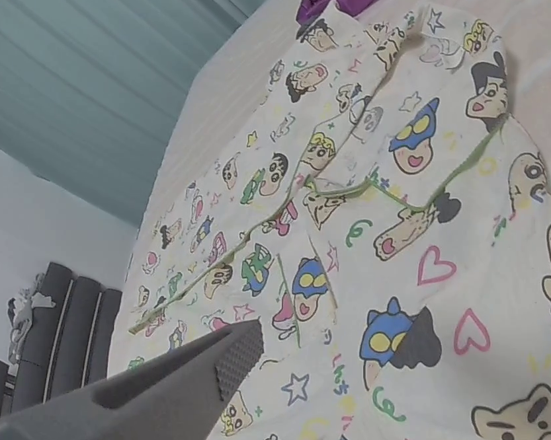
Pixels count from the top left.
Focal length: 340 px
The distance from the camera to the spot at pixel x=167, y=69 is 1754 millimetres.
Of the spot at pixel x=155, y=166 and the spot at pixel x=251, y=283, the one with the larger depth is the spot at pixel x=155, y=166.
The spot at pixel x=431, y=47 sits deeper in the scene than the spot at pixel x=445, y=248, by 101 millimetres.
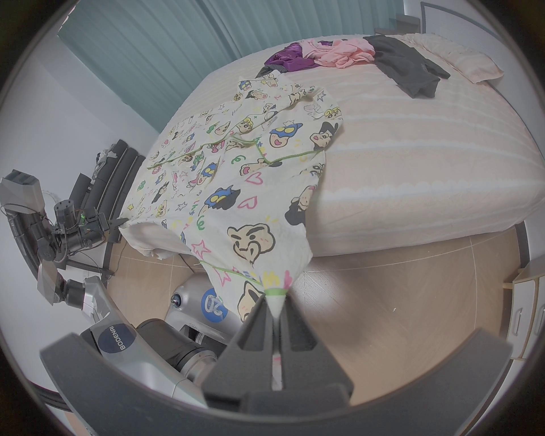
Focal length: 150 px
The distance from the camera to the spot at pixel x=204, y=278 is 423 millimetres.
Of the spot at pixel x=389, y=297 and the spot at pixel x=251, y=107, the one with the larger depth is the spot at pixel x=389, y=297.
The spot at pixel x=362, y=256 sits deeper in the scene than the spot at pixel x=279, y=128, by 300 millimetres.
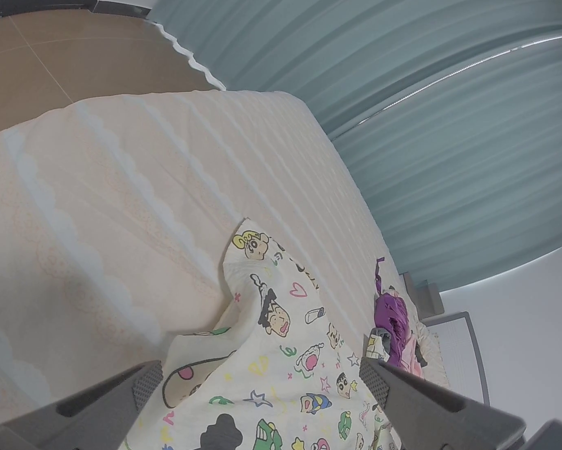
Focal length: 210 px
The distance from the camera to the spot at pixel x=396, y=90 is 1100 millimetres.
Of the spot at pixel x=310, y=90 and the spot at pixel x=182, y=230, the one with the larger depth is the spot at pixel x=310, y=90.
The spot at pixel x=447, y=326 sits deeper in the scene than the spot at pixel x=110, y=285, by 1301 millimetres.
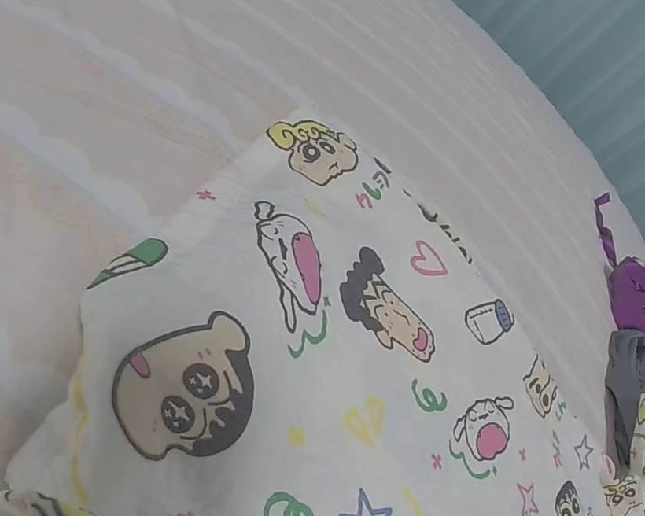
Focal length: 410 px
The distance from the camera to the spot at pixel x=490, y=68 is 742 millimetres.
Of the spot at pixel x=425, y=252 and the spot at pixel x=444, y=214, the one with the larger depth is the spot at pixel x=444, y=214.
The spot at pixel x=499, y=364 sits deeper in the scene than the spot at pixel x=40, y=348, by 141 millimetres.
